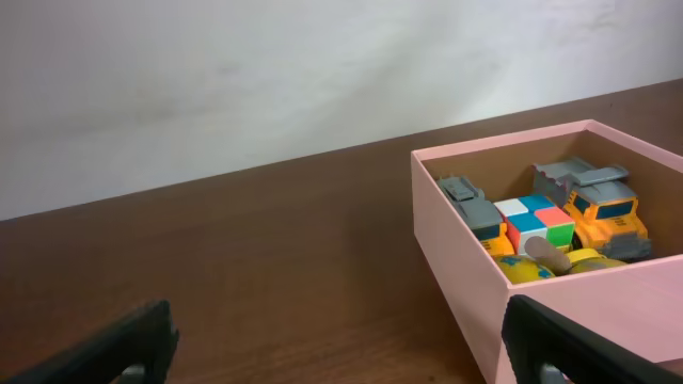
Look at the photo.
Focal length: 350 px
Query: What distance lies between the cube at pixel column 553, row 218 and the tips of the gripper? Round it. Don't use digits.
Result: eleven inches
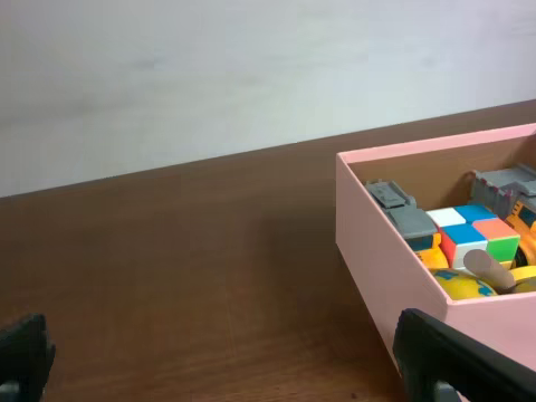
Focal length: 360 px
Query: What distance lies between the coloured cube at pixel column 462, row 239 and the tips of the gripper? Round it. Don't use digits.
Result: ten inches
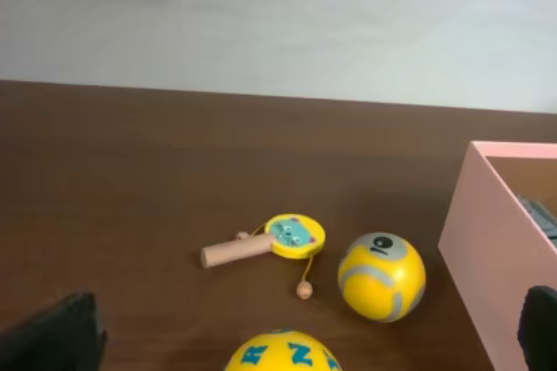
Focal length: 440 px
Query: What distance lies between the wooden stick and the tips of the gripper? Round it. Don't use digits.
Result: ten inches
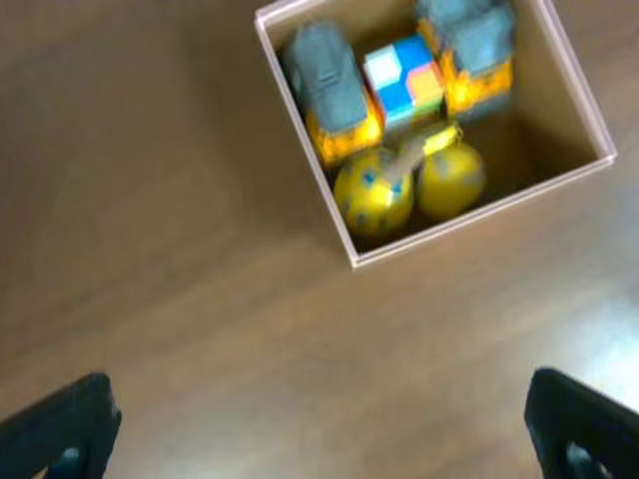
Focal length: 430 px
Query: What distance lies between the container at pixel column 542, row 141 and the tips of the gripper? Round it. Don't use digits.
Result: thirteen inches
